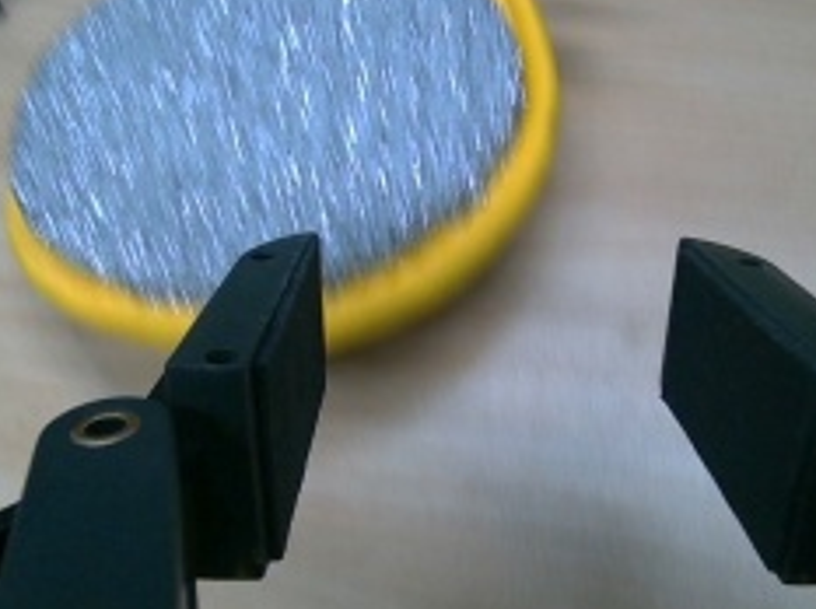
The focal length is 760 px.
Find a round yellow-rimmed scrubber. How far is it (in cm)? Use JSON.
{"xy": [302, 85], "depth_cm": 15.3}
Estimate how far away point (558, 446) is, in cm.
14.1
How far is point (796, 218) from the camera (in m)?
0.16
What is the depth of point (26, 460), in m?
0.15
